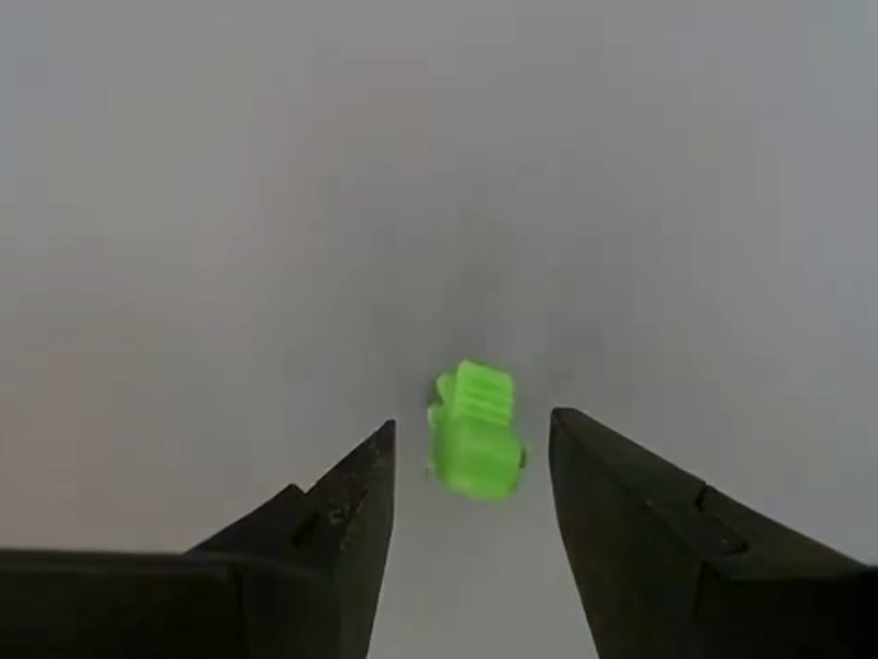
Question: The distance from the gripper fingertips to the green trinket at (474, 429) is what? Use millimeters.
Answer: 4mm.

